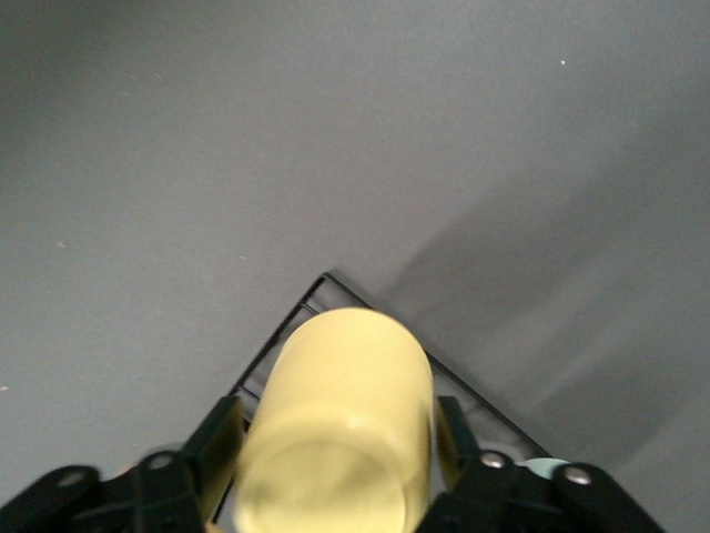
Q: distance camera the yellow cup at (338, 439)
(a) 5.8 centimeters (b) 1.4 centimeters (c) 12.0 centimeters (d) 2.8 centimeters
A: (c) 12.0 centimeters
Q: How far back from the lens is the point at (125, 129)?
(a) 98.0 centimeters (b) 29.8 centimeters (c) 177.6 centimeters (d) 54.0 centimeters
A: (b) 29.8 centimeters
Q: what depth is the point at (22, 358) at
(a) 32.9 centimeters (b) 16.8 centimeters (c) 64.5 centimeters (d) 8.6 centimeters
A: (a) 32.9 centimeters
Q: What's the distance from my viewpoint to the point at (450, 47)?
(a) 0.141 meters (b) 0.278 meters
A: (b) 0.278 meters
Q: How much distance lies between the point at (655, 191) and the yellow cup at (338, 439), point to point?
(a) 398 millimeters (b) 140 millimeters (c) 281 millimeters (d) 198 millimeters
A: (c) 281 millimeters
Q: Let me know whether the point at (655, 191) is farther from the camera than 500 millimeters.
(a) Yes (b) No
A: (b) No
